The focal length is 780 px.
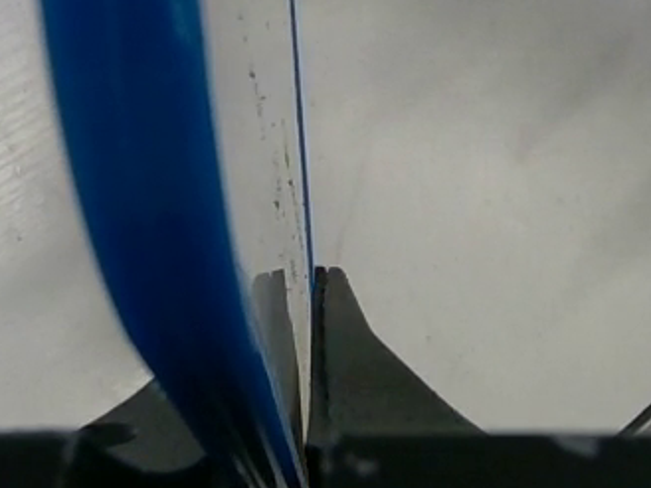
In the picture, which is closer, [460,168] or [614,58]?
[460,168]

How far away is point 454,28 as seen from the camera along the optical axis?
0.369m

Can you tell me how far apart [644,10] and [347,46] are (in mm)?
178

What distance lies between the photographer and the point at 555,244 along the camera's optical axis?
15.44 inches

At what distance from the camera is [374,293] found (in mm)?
357

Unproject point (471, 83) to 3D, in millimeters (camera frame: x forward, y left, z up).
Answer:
(373, -71, 78)

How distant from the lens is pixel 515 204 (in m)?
0.383

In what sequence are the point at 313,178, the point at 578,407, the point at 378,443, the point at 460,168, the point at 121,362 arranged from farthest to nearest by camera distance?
the point at 578,407, the point at 460,168, the point at 313,178, the point at 121,362, the point at 378,443

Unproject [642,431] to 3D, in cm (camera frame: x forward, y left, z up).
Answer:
(41.7, -16.9, -10.0)

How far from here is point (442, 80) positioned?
367 millimetres

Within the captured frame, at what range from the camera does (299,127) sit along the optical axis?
0.343 meters

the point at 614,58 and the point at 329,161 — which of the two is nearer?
the point at 329,161

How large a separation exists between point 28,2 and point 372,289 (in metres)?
0.188

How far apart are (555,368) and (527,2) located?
18.5 centimetres

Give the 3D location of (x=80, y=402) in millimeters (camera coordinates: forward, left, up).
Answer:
(312, 97, -62)

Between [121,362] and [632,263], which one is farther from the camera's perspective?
[632,263]

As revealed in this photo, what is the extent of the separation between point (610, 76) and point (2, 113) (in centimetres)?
29.7

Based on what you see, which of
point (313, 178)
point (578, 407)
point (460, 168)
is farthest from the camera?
point (578, 407)

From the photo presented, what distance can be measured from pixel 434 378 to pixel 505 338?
43 mm

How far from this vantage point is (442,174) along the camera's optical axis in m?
0.368

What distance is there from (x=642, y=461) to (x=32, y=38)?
0.312m

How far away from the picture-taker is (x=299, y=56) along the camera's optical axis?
341 mm

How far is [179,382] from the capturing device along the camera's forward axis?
6.8cm
